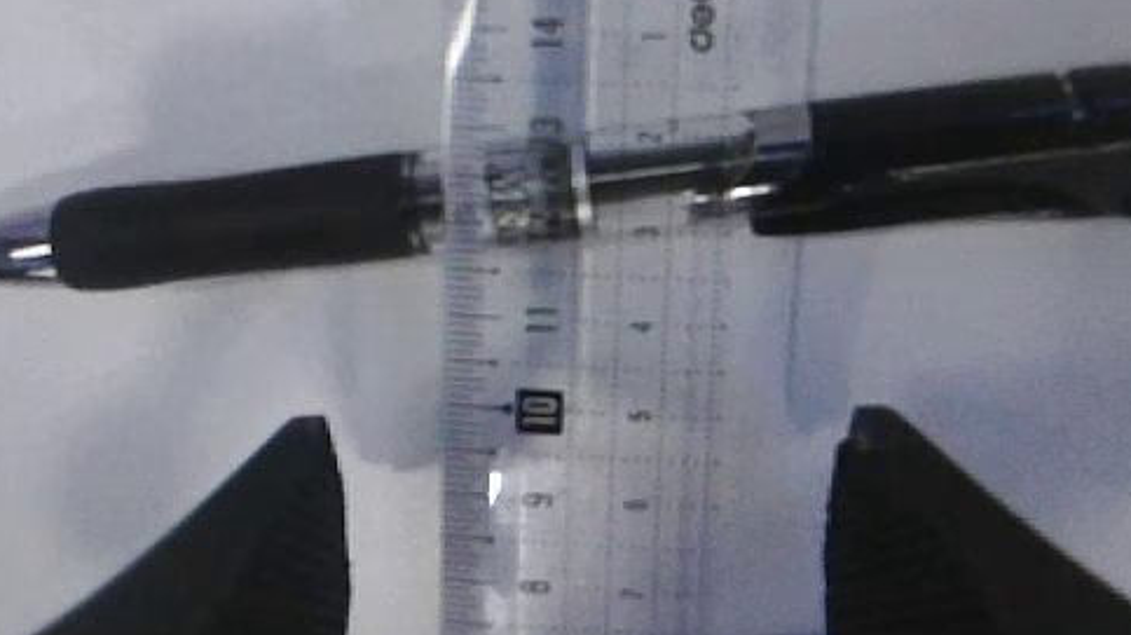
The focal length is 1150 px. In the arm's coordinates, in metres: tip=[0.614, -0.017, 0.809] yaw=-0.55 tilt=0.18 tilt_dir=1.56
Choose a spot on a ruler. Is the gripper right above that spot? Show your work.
Ruler: pixel (600, 387)
Where the gripper would land: (587, 395)
Gap right in the image: about 0.002 m
Gap up in the image: about 0.001 m
Image right, in the arm's axes = (cos(yaw), sin(yaw)) = (cos(-0.55), sin(-0.55)) = (0.853, -0.523)
Image up, in the arm's axes = (-sin(yaw), cos(yaw)) = (0.523, 0.853)
Move = gap right * image right + gap up * image up = 0.002 * (0.853, -0.523) + 0.001 * (0.523, 0.853) = (0.002, 0.000) m
Target = tip + move = (0.614, -0.017) + (0.002, 0.000) = (0.616, -0.017) m
Distance to move = sqrt(0.002^2 + 0.000^2) = 0.002 m
Lined up (within 0.02 m)? 0.002 < 0.02, so yes
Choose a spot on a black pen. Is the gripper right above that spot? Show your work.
Black pen: pixel (609, 183)
Where the gripper would land: (587, 395)
Gap right in the image: about 0.002 m
Gap up in the image: about 0.027 m
Image right, in the arm's axes = (cos(yaw), sin(yaw)) = (cos(-0.55), sin(-0.55)) = (0.853, -0.523)
Image up, in the arm's axes = (-sin(yaw), cos(yaw)) = (0.523, 0.853)
Move = gap right * image right + gap up * image up = 0.002 * (0.853, -0.523) + 0.027 * (0.523, 0.853) = (0.016, 0.022) m
Target = tip + move = (0.614, -0.017) + (0.016, 0.022) = (0.630, 0.005) m
Distance to move = sqrt(0.016^2 + 0.022^2) = 0.027 m
Lined up (within 0.02 m)? 0.027 >= 0.02, so no
